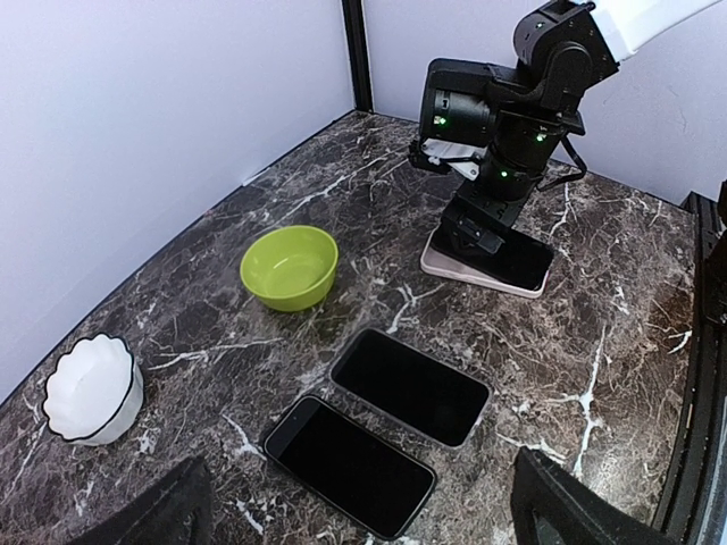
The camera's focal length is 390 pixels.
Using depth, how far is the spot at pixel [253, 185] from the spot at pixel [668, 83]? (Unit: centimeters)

72.8 cm

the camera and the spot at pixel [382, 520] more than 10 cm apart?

yes

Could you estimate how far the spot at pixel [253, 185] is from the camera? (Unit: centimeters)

64.4 cm

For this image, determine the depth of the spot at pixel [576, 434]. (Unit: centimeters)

30.2 cm

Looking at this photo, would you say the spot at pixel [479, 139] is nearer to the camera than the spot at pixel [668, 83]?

yes

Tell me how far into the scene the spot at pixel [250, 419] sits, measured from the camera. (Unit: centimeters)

35.8 cm

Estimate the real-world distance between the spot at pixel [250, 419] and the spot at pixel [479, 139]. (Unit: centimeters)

33.2 cm

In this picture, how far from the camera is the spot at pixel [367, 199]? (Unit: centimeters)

57.5 cm

